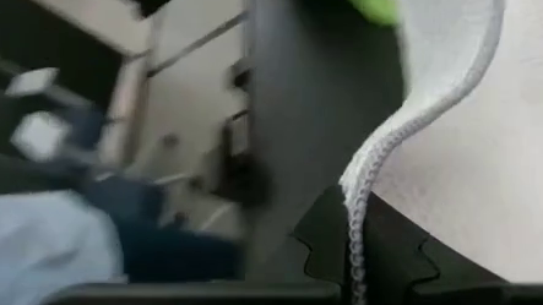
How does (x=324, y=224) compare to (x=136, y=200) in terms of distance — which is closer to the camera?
(x=324, y=224)

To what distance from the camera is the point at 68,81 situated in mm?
2316

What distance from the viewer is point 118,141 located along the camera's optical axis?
2.425 metres

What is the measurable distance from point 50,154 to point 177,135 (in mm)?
1000

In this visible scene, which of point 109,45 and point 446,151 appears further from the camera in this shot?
point 109,45

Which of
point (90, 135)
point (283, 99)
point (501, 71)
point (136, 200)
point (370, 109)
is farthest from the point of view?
point (90, 135)

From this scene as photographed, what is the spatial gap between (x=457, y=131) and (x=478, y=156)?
1.01 inches

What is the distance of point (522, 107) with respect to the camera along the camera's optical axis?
0.264 metres

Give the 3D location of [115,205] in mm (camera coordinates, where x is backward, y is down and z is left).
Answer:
(-1165, 147, 435)

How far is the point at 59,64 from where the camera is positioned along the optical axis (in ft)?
7.620

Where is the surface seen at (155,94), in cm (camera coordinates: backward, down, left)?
(-237.2, -33.9, 67.5)

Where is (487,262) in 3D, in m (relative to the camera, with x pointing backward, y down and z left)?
(-0.244, 0.070, -0.137)

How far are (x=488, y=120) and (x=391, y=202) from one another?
0.094m

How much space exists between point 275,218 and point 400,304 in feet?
1.027

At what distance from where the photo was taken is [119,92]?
8.551ft

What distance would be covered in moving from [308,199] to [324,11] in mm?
217

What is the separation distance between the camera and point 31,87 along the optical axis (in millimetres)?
1505

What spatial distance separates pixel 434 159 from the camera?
0.293 metres

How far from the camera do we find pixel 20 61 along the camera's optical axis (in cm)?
216.0

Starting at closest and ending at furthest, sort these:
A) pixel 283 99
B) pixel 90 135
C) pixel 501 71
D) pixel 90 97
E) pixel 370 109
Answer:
pixel 501 71, pixel 370 109, pixel 283 99, pixel 90 135, pixel 90 97

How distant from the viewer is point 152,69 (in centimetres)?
252.7

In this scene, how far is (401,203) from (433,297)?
26.0 centimetres

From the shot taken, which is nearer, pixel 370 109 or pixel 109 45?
pixel 370 109
